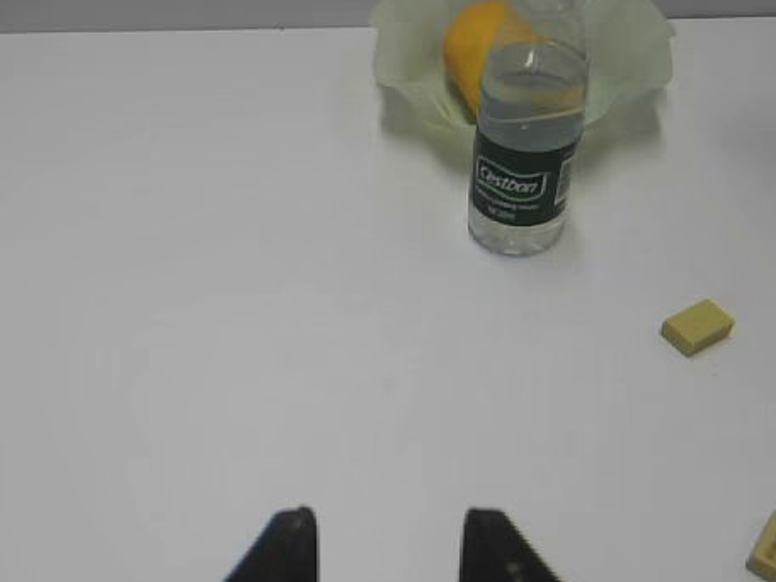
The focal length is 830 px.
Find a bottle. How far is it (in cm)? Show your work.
Pixel: (535, 70)
Edges: (481, 104), (582, 115)
Span in the image = sqrt((582 - 481)^2 + (115 - 104)^2) = 102 px
Actual span ≈ 5.4 cm
Depth = focal length * actual span / span in the image = 830 * 5.4 / 102 = 43.9 cm
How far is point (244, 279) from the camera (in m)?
0.492
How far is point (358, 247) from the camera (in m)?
0.510
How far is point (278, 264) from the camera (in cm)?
50.0
